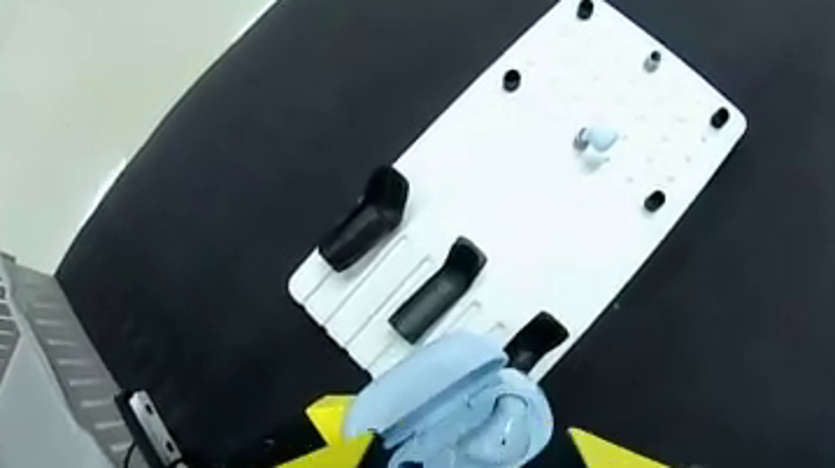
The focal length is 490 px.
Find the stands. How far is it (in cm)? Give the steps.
Location: (447, 273)
Endpoints: (400, 336), (478, 247)
Span in the image = √((478 − 400)² + (336 − 247)²) = 118 px
Actual span ≈ 6.7 cm
Depth = focal length × actual span / span in the image = 490 × 6.7 / 118 = 27.8 cm
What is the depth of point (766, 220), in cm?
30.3
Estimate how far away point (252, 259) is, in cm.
31.1
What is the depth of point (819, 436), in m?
0.285
